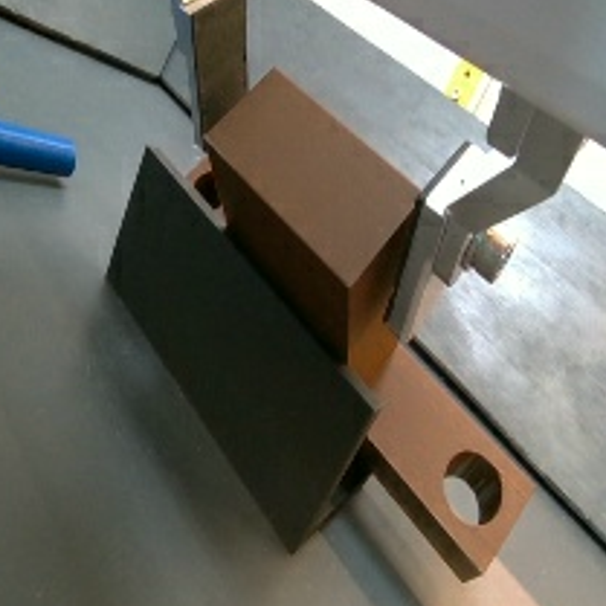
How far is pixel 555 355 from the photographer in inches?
13.99

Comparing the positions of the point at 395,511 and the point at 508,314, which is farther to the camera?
the point at 508,314

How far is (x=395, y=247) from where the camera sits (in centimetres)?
12.4

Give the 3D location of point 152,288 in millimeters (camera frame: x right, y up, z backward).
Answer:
(-61, 4, -180)

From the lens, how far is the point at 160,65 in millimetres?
495

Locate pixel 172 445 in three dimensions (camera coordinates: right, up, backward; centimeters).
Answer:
(-4.4, -3.6, -15.1)

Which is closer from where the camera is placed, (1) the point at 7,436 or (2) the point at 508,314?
(1) the point at 7,436

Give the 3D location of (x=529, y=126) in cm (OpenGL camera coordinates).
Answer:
(4.3, 2.6, -8.9)

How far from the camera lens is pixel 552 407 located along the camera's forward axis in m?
0.339

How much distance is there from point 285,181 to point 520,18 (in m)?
0.073

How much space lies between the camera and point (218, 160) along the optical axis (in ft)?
0.446

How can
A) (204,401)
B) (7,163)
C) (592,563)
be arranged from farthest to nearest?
1. (592,563)
2. (7,163)
3. (204,401)

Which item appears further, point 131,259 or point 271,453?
point 131,259

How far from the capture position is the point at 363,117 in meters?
0.462

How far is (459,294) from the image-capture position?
0.378m

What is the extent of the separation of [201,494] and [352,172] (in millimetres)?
88

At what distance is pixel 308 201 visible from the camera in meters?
0.124

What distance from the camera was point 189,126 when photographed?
18.01 inches

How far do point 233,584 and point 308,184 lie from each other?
0.088m

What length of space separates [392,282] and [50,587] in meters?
0.106

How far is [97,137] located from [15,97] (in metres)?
0.050

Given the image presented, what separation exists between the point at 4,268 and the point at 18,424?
0.200ft

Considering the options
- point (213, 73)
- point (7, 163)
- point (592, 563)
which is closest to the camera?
point (213, 73)
